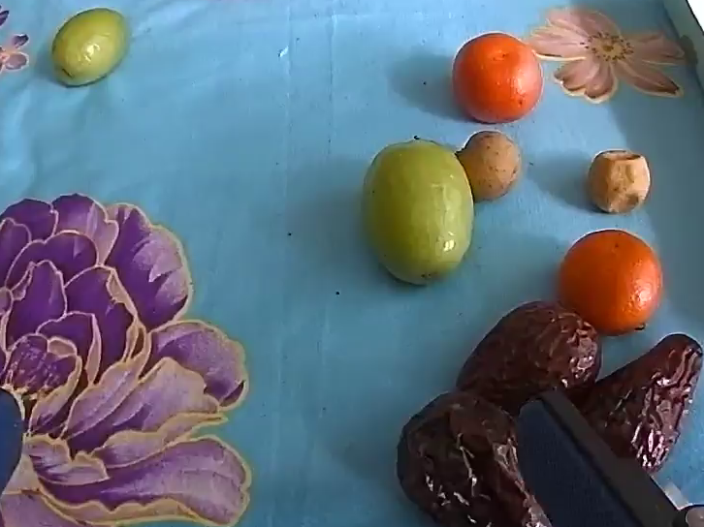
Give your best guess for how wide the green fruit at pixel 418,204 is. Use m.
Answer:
0.038 metres or so.
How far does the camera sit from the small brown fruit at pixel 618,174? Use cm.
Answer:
Roughly 19.0 centimetres.
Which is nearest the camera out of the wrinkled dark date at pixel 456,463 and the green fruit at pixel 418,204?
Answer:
Pretty sure it's the wrinkled dark date.
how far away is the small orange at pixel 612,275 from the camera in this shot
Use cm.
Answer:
16.3 centimetres, roughly.
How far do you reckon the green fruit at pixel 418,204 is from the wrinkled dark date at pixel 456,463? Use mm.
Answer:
approx 84 millimetres
